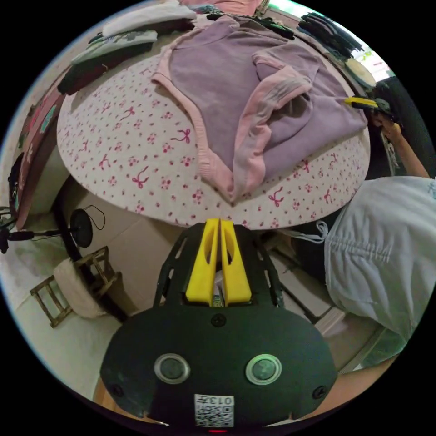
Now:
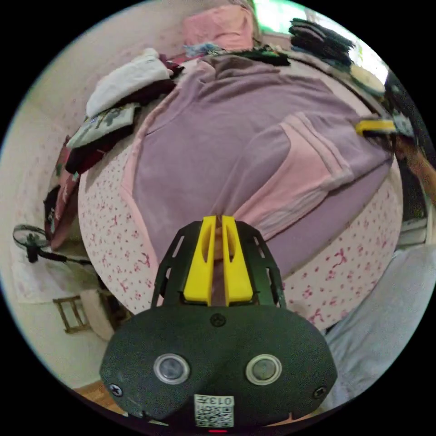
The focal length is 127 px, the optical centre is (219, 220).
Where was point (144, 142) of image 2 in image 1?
[173, 53]
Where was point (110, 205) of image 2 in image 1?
[120, 102]
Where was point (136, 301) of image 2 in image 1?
[162, 195]
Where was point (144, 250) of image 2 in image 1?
[181, 128]
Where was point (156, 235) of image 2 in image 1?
[200, 112]
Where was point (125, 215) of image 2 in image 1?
[149, 104]
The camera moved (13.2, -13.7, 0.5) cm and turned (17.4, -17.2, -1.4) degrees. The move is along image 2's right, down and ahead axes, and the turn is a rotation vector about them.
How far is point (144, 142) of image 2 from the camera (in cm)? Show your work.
In image 1: (173, 53)
Lens distortion: too large to triangulate
Depth by eye ≈ 22.9 cm
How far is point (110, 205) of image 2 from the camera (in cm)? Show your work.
In image 1: (120, 102)
Lens distortion: too large to triangulate
Depth by eye ≈ 23.7 cm
